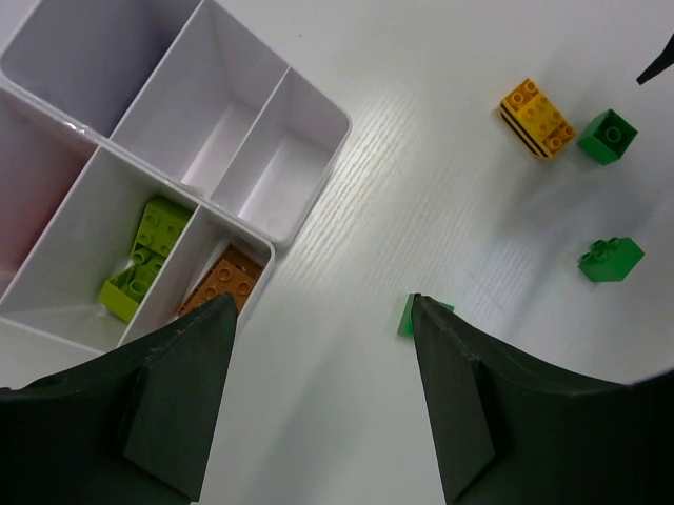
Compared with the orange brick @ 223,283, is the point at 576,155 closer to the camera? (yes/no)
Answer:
no
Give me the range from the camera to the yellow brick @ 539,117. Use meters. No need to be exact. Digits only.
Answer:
0.34
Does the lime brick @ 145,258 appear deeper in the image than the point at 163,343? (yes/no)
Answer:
yes
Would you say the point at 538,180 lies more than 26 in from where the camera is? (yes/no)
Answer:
no
